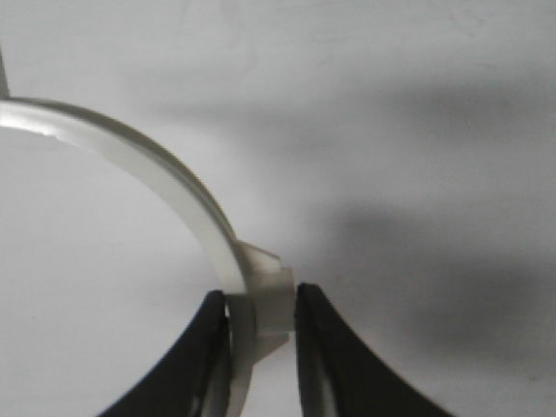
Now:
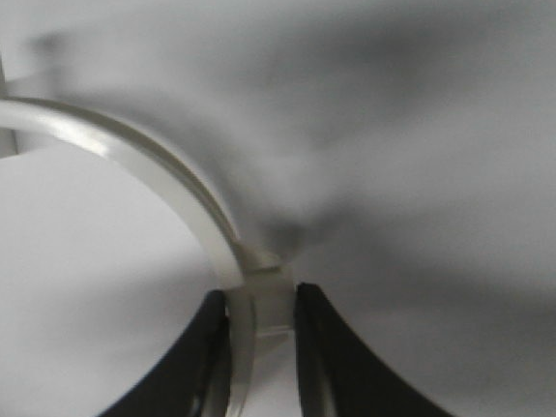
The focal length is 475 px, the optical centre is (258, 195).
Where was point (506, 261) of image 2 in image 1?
[166, 244]
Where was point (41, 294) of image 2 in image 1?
out of view
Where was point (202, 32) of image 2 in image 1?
out of view
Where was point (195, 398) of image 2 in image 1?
on the gripper
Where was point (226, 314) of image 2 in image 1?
on the gripper
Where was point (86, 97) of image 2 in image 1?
out of view
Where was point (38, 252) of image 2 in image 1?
out of view
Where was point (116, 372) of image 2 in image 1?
out of view
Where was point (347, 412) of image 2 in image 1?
on the gripper
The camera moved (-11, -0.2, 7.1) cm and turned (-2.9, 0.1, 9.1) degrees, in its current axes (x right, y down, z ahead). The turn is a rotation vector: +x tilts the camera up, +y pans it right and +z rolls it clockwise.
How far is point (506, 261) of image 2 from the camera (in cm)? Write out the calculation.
In image 1: (166, 244)
Lens distortion: small
Without the rotation = (166, 244) rotated by (2.9, -0.1, -9.1) degrees = (173, 234)
Parallax in x = 173 - 506 = -333 px
Pixels from centre = 173 - 258 = -85 px
Depth = (focal length × move right - pixels from centre × move ahead) / parallax = (475 × (-11) - (-85) × 7.1) / (-333) = (-5225 - (-603.5)) / (-333) = -4621.5 / (-333) = 13.9 cm
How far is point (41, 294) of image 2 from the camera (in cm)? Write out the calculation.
In image 1: out of view, so can't triangulate
Estimated depth ≈ 15.1 cm
